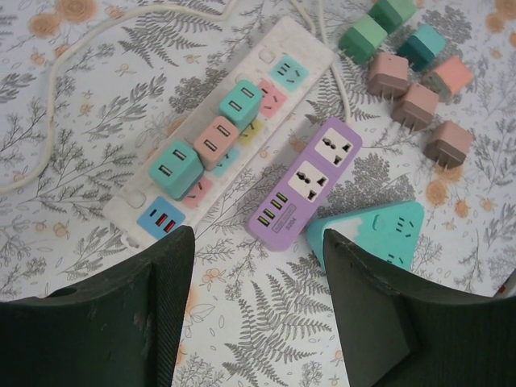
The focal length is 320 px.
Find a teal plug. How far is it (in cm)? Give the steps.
Pixel: (175, 168)
Endpoints: (161, 188), (194, 151)
Apparent span = sqrt((194 - 161)**2 + (188 - 151)**2) = 50 px
Real span ~ 4.2 cm
Depth = focal length * real span / apparent span = 320 * 4.2 / 50 = 26.9 cm
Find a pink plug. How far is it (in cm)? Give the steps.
Pixel: (215, 141)
Endpoints: (201, 158), (232, 123)
Apparent span = sqrt((232 - 201)**2 + (158 - 123)**2) = 47 px
Real span ~ 4.2 cm
Depth = focal length * real span / apparent span = 320 * 4.2 / 47 = 28.6 cm
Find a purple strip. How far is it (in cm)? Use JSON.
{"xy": [306, 185], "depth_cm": 33.2}
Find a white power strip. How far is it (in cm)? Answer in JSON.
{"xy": [266, 52], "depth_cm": 35.1}
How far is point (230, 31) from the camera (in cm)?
38.3
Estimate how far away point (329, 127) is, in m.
0.348
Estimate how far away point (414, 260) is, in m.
0.369
